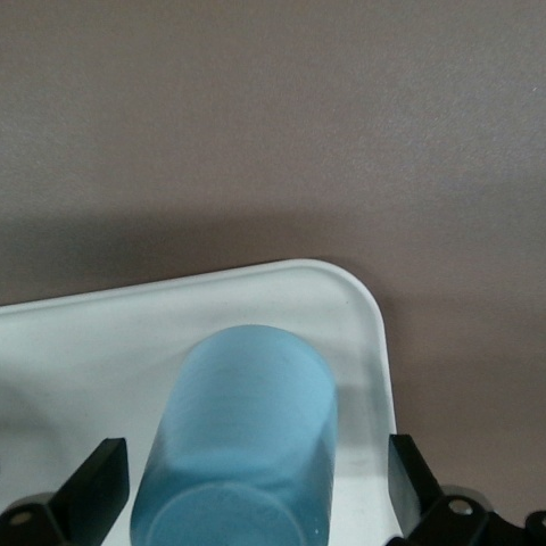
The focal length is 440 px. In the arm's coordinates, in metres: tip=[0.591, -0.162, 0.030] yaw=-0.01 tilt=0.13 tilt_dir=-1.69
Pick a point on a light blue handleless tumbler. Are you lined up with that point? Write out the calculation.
Light blue handleless tumbler: pixel (237, 474)
Where the gripper would land: (266, 393)
Error right in the picture ≈ -0.001 m
Error up in the picture ≈ 0.022 m (measured parallel to the ground, though from here the point appears below the landing spot)
Picture right, in the arm's axes = (cos(yaw), sin(yaw)) = (cos(-0.01), sin(-0.01)) = (1.000, -0.010)
Picture up, in the arm's axes = (-sin(yaw), cos(yaw)) = (0.010, 1.000)
Move = error right × picture right + error up × picture up = -0.001 × (1.000, -0.010) + 0.022 × (0.010, 1.000) = (-0.001, 0.022) m
Goal = tip + move = (0.591, -0.162) + (-0.001, 0.022) = (0.590, -0.140) m
Distance to move = √((-0.001)² + 0.022²) = 0.022 m
Lined up (within 0.02 m)? 0.022 ≥ 0.02, so no
